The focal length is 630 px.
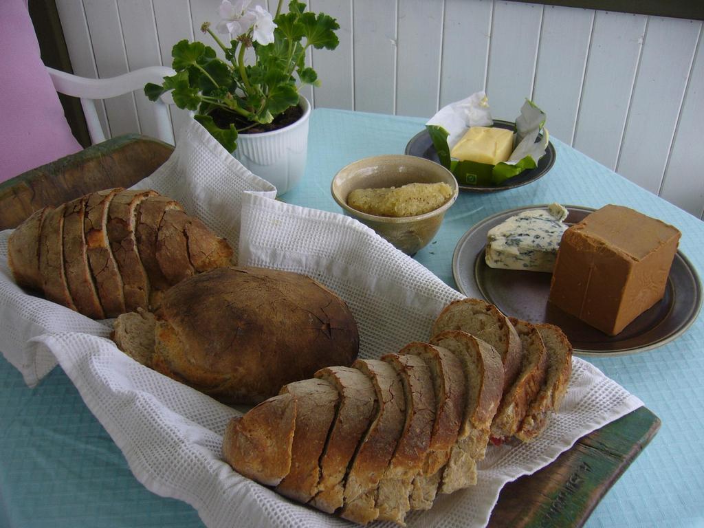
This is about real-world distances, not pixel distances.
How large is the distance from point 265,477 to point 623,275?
0.59 metres

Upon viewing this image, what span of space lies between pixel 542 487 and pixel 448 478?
0.32ft

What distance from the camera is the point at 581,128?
2.03 metres

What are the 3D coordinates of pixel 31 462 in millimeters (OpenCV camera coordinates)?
(-384, 238, 751)

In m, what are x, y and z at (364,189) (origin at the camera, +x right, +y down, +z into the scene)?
(0.02, -0.13, 1.12)

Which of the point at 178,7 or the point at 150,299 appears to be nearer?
the point at 150,299

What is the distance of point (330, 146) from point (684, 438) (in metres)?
0.97

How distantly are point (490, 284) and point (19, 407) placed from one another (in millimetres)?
714

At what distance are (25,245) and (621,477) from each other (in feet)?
2.83

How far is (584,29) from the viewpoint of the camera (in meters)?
1.82

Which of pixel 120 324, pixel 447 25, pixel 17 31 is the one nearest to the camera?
pixel 120 324

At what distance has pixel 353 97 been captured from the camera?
83.6 inches

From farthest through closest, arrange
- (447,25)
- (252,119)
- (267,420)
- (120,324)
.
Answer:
(447,25)
(252,119)
(120,324)
(267,420)

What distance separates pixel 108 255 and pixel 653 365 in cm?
80

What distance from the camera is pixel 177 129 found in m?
2.41

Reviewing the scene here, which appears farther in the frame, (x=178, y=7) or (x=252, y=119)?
(x=178, y=7)

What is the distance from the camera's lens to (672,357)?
2.97 ft

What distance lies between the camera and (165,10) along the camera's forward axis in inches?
79.6

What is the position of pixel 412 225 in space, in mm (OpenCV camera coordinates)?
(100, -64, 1025)

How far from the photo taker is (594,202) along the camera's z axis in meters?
1.25

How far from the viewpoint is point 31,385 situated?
0.81 meters

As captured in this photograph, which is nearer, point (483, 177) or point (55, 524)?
point (55, 524)

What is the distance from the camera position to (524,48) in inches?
74.8
